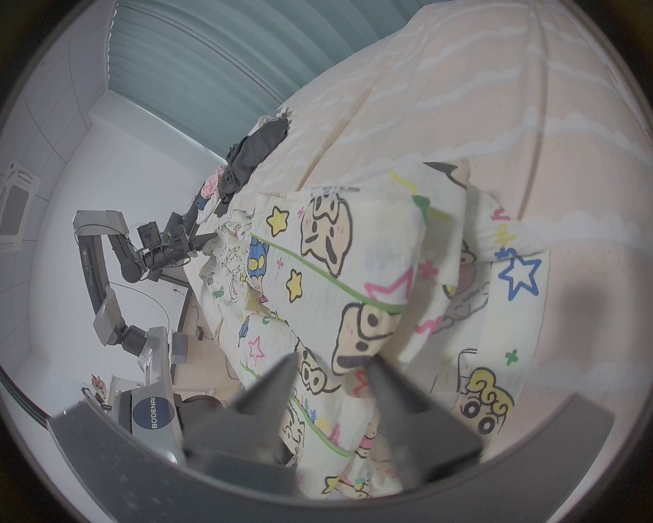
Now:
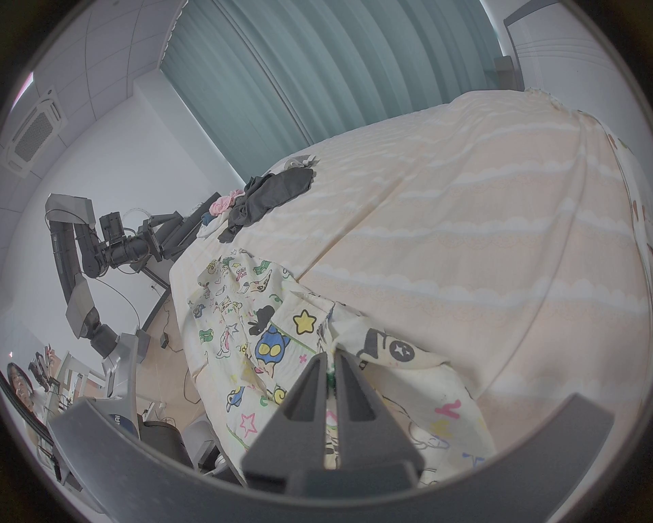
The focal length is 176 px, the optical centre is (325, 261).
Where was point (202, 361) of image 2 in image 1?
[219, 317]
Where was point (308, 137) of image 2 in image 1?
[279, 95]
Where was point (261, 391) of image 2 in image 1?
[264, 314]
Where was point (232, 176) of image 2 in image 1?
[217, 161]
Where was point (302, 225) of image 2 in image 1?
[285, 165]
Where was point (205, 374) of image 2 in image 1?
[224, 330]
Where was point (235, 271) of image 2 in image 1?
[232, 228]
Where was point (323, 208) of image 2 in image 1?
[302, 144]
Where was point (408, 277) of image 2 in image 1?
[388, 158]
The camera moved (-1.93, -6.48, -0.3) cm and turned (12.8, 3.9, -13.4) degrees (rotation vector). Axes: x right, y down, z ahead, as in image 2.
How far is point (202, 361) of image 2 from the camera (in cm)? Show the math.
Same point in image 1: (219, 317)
Lens distortion: too large to triangulate
Depth ~ 25.2 cm
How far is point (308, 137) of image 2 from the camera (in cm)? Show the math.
Same point in image 1: (279, 95)
Lens distortion: too large to triangulate
Depth ~ 151.2 cm
